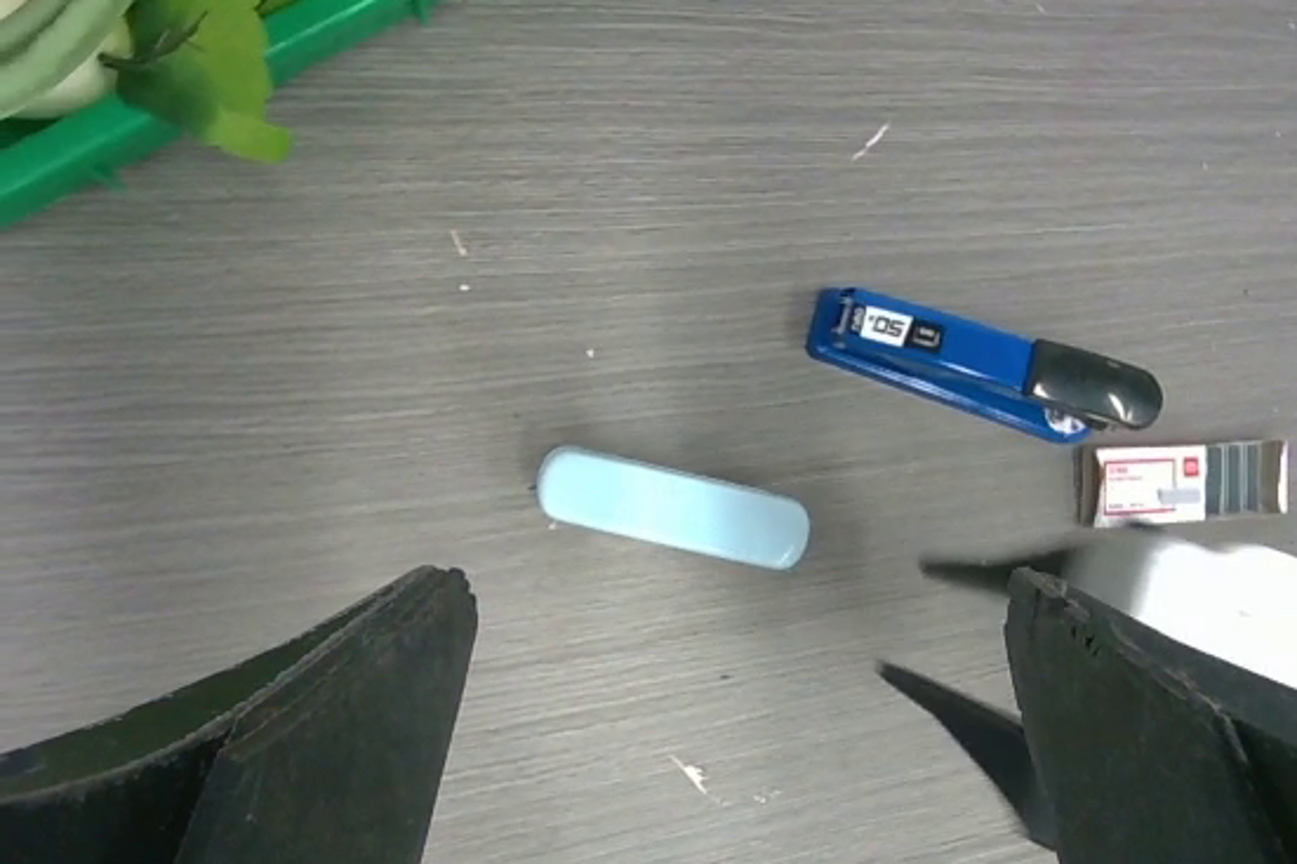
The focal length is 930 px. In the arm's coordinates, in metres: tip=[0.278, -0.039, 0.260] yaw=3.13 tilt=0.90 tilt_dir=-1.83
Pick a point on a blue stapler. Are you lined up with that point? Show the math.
Blue stapler: at (1060, 394)
Going straight down, the gripper lands at: (581, 511)
Offset right in the image ≈ 0.195 m
Offset up in the image ≈ 0.046 m
Image right, in the arm's axes = (cos(yaw), sin(yaw)) = (cos(3.13), sin(3.13)) = (-1.000, 0.012)
Image up, in the arm's axes = (-sin(yaw), cos(yaw)) = (-0.012, -1.000)
Move = offset right × image right + offset up × image up = 0.195 × (-1.000, 0.012) + 0.046 × (-0.012, -1.000) = (-0.196, -0.044) m
Target = tip + move = (0.278, -0.039) + (-0.196, -0.044) = (0.082, -0.083) m
Length of the move = √((-0.196)² + (-0.044)²) = 0.201 m
Lined up (within 0.02 m)? 0.201 ≥ 0.02, so no
